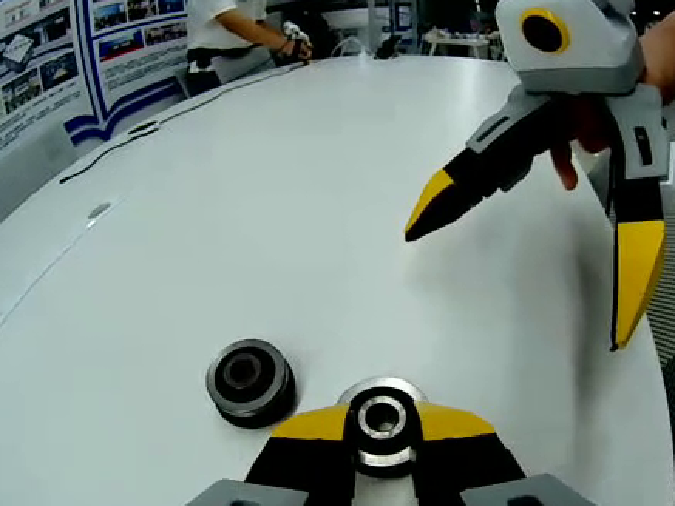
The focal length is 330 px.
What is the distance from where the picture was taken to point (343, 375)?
15.8 cm

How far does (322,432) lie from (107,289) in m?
0.256

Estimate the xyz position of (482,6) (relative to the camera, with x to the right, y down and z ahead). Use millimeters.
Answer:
(2112, -3880, 3648)

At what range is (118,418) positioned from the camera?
144 mm

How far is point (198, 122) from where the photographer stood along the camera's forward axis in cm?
67.6

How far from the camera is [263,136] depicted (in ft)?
1.584

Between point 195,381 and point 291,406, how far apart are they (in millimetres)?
61

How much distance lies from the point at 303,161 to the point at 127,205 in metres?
0.246

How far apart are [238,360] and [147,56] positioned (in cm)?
266.6

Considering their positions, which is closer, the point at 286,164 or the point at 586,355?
the point at 586,355

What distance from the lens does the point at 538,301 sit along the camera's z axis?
0.172m

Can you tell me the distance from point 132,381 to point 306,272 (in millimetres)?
141

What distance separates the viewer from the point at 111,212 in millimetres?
366

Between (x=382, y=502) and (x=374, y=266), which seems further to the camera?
(x=374, y=266)

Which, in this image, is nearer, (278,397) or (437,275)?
(278,397)

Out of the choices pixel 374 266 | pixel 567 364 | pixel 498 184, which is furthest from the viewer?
pixel 374 266

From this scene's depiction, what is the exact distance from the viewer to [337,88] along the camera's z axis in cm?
73.6

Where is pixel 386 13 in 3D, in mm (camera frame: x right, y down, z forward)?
(380, -2214, 2396)

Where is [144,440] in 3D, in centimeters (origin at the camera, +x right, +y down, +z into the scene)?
(-10.9, 10.0, 13.4)

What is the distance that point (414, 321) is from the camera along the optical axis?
0.585 ft

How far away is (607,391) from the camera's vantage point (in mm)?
116

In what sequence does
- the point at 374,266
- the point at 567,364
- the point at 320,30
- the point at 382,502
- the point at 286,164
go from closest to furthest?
the point at 382,502 → the point at 567,364 → the point at 374,266 → the point at 286,164 → the point at 320,30

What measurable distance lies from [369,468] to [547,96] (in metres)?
0.217
